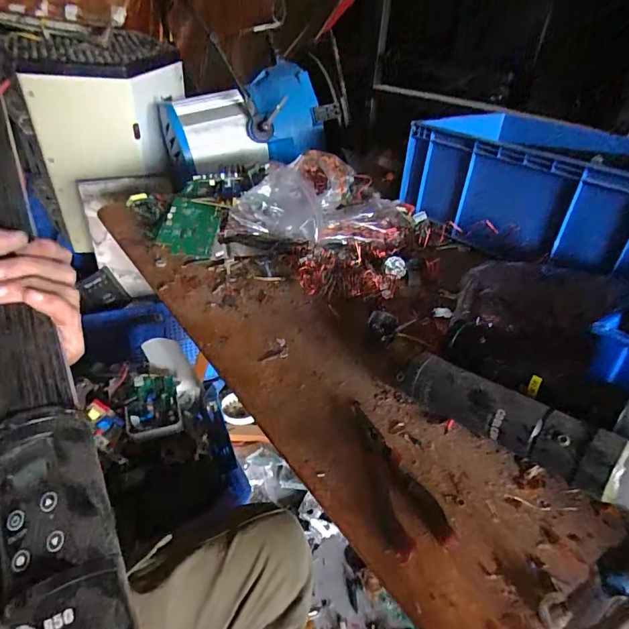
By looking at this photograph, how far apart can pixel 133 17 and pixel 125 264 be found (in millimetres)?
830

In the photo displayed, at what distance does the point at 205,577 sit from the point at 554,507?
35.7 cm

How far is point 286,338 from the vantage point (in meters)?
0.559

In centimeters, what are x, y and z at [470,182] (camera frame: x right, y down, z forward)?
(27.6, -23.5, 76.6)

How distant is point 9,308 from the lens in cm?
27.3

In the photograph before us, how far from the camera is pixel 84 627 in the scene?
0.184 m

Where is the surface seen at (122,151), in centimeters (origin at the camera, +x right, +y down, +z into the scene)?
(-59.9, -50.7, 134.7)

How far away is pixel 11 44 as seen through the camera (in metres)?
1.292

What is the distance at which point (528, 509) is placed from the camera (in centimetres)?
37.5

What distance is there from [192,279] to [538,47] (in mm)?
983

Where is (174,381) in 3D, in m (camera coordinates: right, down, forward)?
(-0.271, 0.129, 0.837)

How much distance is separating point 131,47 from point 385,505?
1.571m

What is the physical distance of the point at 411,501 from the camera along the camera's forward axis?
1.202ft

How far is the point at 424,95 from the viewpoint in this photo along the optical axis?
1.216m

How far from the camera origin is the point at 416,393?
1.455 ft

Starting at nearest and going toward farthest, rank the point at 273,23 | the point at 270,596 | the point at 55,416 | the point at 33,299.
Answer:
the point at 55,416 → the point at 33,299 → the point at 270,596 → the point at 273,23

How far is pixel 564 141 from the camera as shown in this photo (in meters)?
0.943

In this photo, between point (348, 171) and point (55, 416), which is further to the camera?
point (348, 171)

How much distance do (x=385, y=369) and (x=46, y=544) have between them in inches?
14.78

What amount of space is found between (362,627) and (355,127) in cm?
125.8

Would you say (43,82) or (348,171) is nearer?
(348,171)

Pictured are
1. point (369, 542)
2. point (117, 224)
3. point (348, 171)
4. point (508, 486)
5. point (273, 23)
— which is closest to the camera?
point (369, 542)

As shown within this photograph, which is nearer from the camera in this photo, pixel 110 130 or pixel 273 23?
pixel 110 130
